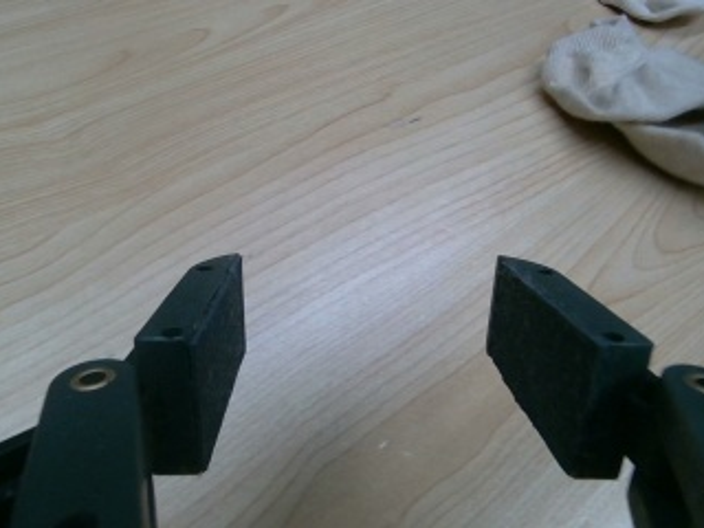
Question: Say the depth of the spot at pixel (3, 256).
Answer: 157 millimetres

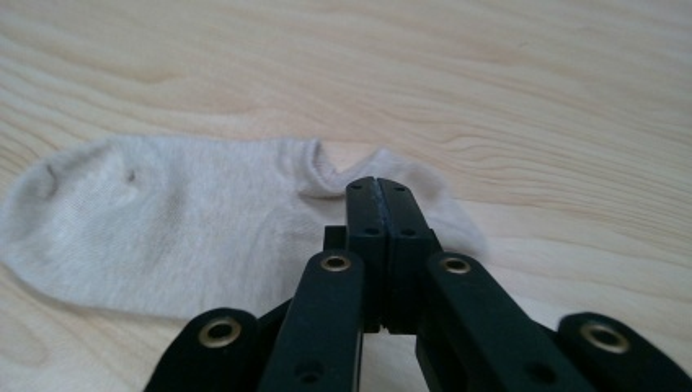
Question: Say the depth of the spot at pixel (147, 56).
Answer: 194 millimetres

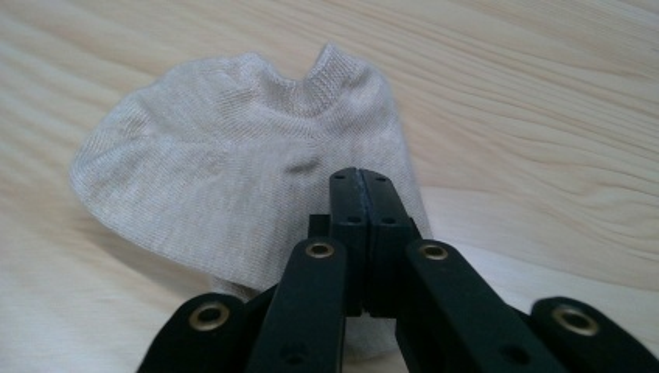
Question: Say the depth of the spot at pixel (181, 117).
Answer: 114 millimetres

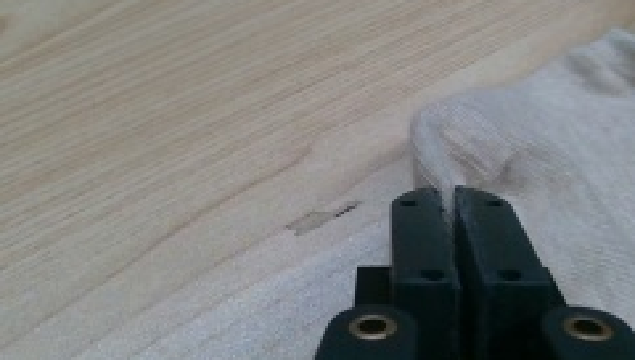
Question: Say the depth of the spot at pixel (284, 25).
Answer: 184 millimetres

